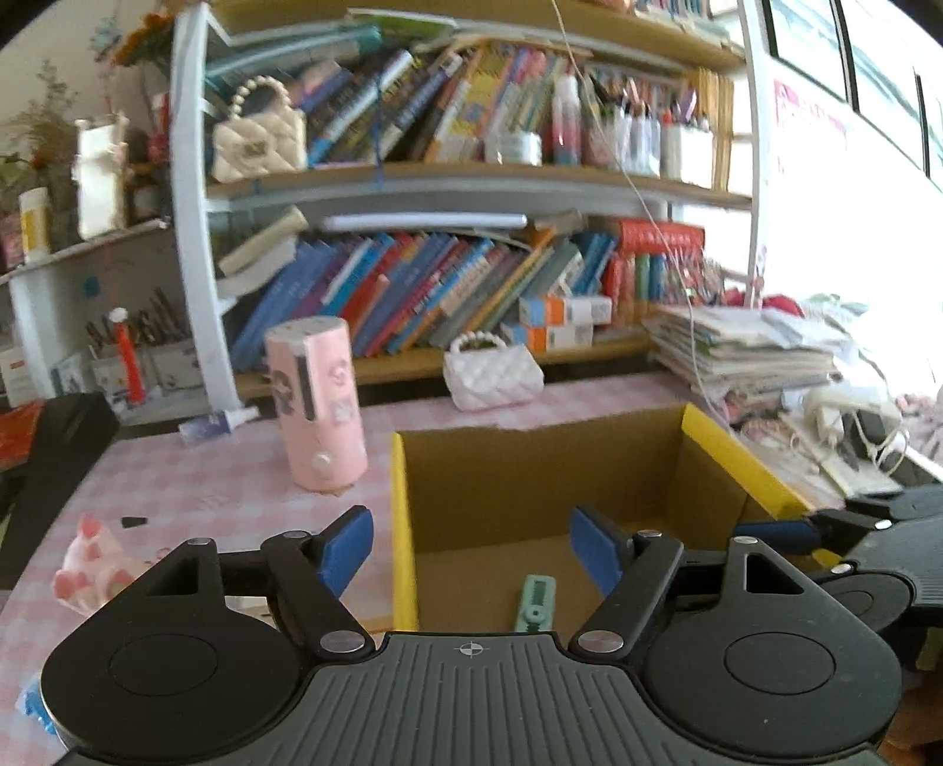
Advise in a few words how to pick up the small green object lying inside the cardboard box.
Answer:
Reach in from above, grip its sides gently.
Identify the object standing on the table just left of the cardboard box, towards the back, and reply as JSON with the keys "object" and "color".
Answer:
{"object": "cylinder-shaped case", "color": "pink"}
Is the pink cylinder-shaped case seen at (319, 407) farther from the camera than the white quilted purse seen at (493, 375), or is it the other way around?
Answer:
the white quilted purse
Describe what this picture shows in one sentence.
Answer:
A black gripper with blue pads faces a checked table holding an open cardboard box and assorted items, with shelves full of books behind it.
